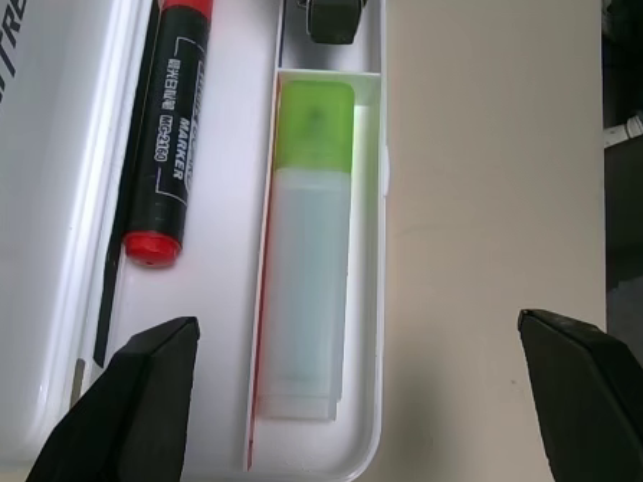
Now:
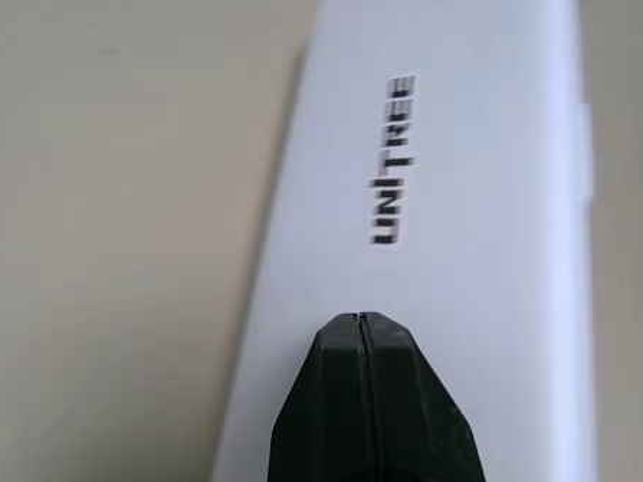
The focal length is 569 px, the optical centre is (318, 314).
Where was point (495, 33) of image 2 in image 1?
out of view
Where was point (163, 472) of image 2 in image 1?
hidden
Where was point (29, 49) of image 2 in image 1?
out of view
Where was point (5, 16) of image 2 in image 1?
out of view
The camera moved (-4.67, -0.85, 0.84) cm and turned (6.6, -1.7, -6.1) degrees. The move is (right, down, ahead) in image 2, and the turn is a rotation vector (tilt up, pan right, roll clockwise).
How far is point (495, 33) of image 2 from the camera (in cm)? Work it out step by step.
Same point in image 1: out of view, so can't triangulate
Depth ≈ 15.3 cm
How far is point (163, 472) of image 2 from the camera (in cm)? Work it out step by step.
Same point in image 1: hidden, so can't triangulate
Depth ≈ 15.8 cm
